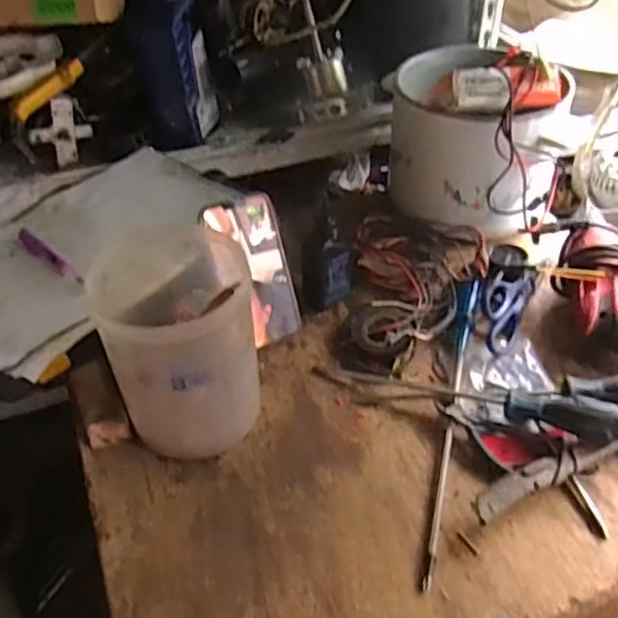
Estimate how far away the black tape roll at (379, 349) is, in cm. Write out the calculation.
Edges: (341, 342), (416, 342)
Real size ≈ 8.1 cm
Size in the image = 416 - 341 = 75 px
Focal length ≈ 660 px
Depth = focal length * real size / size in the image = 660 * 8.1 / 75 = 71.3 cm
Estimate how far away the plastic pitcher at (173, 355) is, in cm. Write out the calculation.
Edges: (179, 226), (179, 458)
Real size ≈ 21.8 cm
Size in the image = 458 - 226 = 232 px
Depth = focal length * real size / size in the image = 660 * 21.8 / 232 = 62.0 cm
